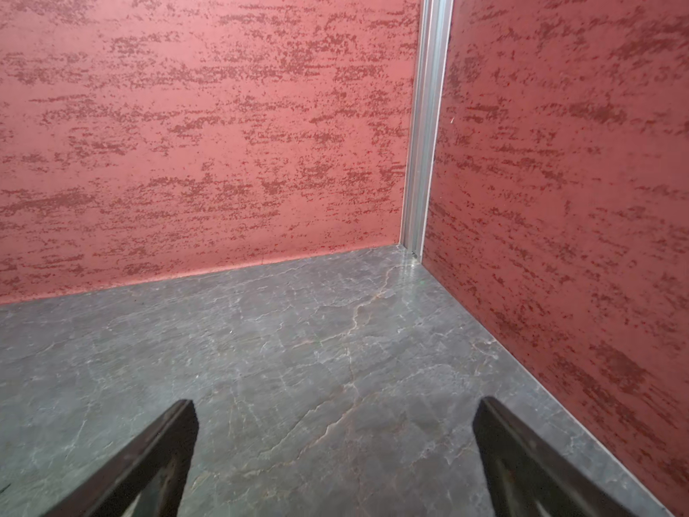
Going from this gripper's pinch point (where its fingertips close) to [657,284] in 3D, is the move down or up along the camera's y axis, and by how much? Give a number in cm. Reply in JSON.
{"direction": "up", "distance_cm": 3.2}

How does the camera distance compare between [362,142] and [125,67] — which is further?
[362,142]

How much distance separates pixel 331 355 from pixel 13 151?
1.501 feet

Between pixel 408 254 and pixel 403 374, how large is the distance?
0.242 meters

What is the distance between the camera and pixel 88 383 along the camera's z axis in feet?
0.948

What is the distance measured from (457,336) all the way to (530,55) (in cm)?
28.5

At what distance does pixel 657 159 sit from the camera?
0.220 metres

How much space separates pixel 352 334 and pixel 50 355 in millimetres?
349

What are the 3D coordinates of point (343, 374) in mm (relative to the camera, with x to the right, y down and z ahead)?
(-1, 110, 297)

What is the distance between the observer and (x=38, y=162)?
354mm

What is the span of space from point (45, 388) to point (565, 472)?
1.389 feet

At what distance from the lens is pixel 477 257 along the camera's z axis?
417mm

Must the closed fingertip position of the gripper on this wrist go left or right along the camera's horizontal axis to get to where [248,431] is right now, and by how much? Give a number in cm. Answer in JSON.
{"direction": "left", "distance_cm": 8.0}

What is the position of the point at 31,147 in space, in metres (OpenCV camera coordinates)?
(-0.394, -0.130, 0.346)

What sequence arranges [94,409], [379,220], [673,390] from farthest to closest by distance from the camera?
[379,220] → [94,409] → [673,390]

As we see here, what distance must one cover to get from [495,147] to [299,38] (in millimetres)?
291

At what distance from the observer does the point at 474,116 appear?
1.269 ft

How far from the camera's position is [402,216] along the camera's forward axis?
55.5cm

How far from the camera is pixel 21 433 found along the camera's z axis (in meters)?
0.245

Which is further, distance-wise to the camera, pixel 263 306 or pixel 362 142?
pixel 362 142

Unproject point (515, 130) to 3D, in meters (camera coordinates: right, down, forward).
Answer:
(0.189, -0.133, 0.329)

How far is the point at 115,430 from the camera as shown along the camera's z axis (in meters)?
0.249

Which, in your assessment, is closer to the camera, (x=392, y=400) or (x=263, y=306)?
(x=392, y=400)

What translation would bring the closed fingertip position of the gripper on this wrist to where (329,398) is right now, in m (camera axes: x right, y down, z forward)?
(-0.011, 0.073, 0.179)

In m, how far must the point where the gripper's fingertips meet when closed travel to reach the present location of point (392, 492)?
0.161

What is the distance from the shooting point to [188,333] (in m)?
0.350

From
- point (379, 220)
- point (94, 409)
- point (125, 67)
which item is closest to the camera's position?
point (94, 409)
